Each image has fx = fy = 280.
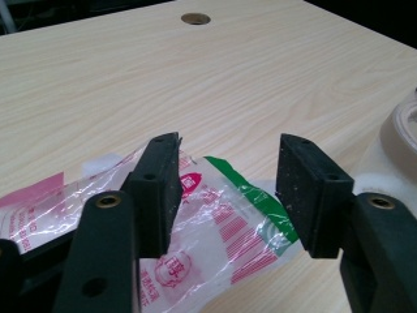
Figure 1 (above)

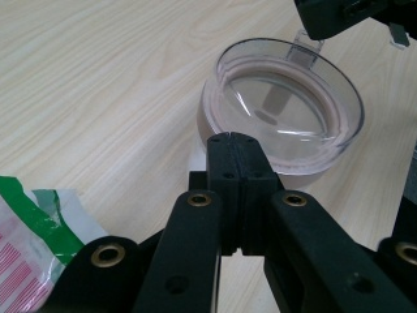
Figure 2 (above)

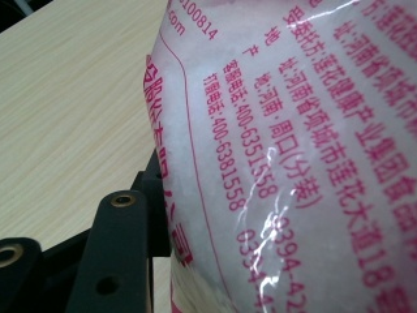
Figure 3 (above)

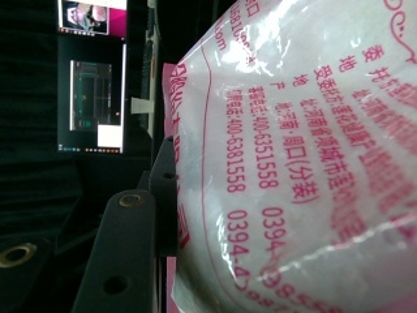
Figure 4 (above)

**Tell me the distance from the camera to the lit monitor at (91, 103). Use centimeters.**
198.3

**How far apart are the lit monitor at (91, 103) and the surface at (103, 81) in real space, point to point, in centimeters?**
17.5

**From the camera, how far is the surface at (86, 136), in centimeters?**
201.4

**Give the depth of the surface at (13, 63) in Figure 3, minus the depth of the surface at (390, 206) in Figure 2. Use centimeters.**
8.1

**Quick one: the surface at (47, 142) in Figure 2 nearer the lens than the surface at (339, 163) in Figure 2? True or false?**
True

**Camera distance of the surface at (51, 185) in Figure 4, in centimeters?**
241.6

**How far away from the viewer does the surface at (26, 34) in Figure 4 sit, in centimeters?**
221.9

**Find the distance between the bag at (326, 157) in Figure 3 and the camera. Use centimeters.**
6.1

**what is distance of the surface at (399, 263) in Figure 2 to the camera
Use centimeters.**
5.4

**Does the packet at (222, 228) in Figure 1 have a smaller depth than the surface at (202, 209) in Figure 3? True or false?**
False

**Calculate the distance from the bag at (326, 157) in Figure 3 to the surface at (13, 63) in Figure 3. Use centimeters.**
37.3

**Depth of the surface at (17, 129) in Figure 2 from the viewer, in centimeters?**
22.1

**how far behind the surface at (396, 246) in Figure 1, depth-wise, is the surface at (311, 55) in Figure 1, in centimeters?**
35.7

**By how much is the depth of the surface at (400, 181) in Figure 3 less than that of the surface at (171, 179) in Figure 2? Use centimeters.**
16.8

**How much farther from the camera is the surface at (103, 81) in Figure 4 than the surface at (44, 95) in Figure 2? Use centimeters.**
173.5

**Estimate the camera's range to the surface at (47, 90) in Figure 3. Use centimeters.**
27.6

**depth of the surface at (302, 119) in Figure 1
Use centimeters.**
31.2

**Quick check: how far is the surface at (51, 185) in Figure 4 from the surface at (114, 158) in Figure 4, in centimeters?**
77.1

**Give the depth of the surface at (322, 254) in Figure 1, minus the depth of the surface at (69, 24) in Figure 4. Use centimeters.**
-183.8

